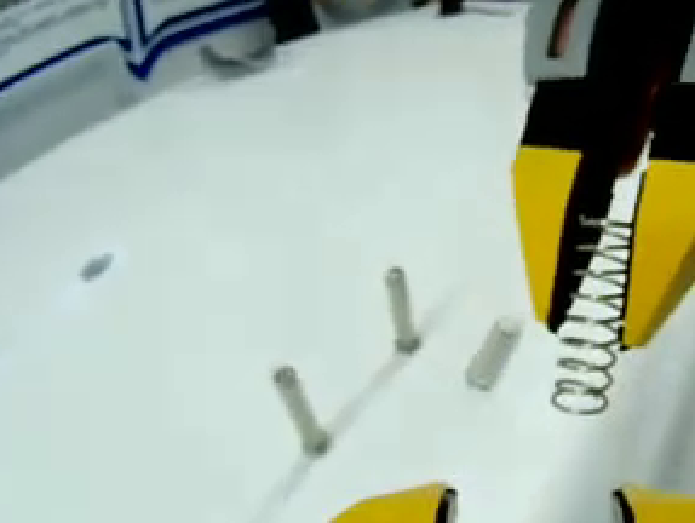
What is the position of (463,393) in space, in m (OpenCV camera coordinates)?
(0.064, 0.076, 0.283)

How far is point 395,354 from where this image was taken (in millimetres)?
319

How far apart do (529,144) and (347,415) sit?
0.669 feet

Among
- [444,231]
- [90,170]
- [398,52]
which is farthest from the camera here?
[398,52]

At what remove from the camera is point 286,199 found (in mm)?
518

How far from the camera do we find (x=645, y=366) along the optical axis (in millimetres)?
263

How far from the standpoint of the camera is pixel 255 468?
10.56 inches

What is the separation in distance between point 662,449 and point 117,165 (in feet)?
2.482

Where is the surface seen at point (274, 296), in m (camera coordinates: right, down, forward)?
(-0.056, 0.026, 0.391)

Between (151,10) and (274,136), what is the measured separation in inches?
71.34

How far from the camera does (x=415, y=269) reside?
386mm

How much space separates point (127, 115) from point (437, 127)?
2.284 feet

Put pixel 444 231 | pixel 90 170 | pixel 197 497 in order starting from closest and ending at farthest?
pixel 197 497 → pixel 444 231 → pixel 90 170

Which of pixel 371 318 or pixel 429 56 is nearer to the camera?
pixel 371 318

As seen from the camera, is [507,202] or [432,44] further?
[432,44]

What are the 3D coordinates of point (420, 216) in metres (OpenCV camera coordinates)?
(0.064, -0.039, 0.449)

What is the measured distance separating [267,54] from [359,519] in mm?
1087

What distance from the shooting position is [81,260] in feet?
1.644

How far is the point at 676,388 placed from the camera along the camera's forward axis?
244 mm

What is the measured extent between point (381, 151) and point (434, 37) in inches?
27.05

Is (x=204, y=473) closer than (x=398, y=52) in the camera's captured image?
Yes

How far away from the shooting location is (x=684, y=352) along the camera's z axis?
0.864ft

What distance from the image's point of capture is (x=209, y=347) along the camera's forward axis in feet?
1.171
